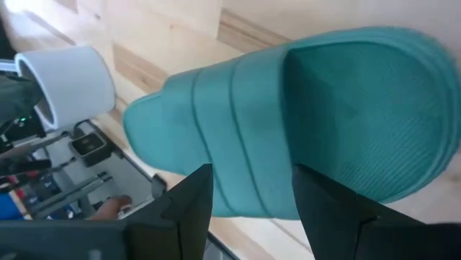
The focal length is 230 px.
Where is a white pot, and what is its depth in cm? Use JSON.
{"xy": [69, 71], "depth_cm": 27.0}
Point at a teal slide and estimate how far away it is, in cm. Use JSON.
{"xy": [336, 102], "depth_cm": 12.2}
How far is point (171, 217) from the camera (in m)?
0.059
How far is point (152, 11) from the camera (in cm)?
20.9
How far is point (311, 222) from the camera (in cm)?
8.6
